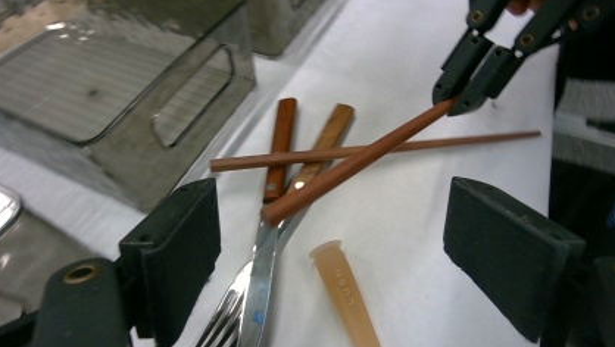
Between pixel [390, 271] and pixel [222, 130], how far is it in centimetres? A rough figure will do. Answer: 17 cm.
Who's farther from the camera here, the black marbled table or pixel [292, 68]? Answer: No black marbled table in view, so I can't say.
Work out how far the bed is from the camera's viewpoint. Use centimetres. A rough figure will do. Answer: I can't tell, because I don't see any bed.
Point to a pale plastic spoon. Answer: [347, 296]
